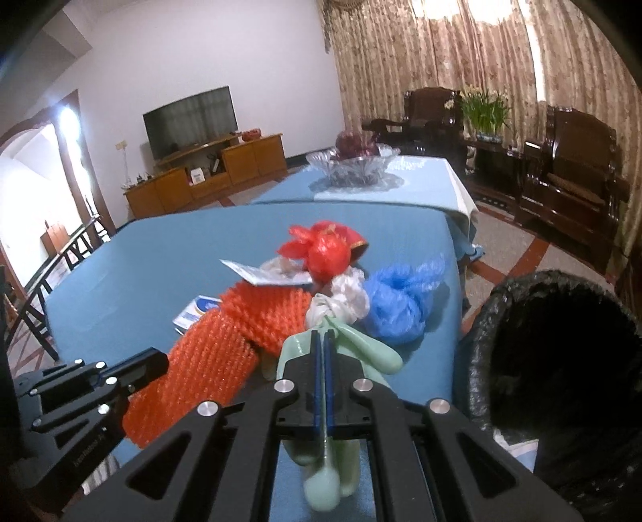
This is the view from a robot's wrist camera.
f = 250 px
The range from the camera to the spot at column 356, row 288 is 0.21m.
The green bag at column 341, row 453 sits 0.09m from the camera.
In this image, the depth of the spot at column 363, row 150 is roughly 0.61m.
The spot at column 245, row 163 appears at a camera distance of 2.75m.
Looking through the camera, the spot at column 179, row 285 is about 0.38m away.
In camera coordinates, the spot at column 231, row 130 has a depth of 2.58m.
From the lens, the spot at column 176, row 194 is about 2.43m away.
